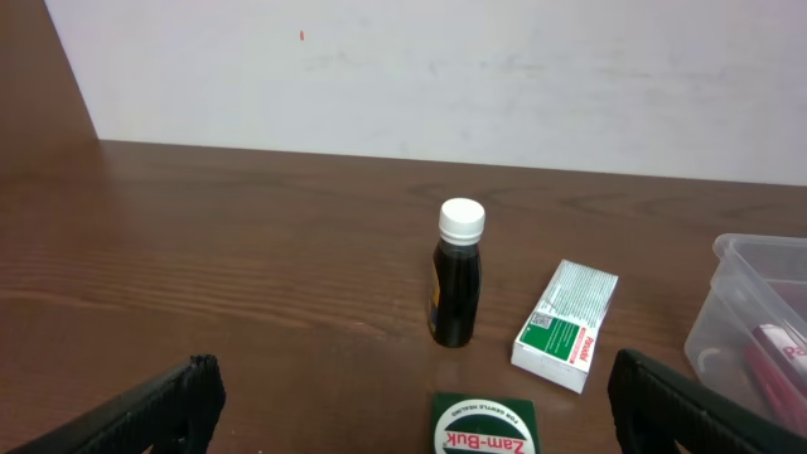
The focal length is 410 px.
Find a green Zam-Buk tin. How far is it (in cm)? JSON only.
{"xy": [483, 428], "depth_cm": 23.3}
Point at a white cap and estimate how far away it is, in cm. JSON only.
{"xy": [462, 222], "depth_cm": 26.2}
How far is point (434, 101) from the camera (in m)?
0.568
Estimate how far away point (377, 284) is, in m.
0.376
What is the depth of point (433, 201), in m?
0.513
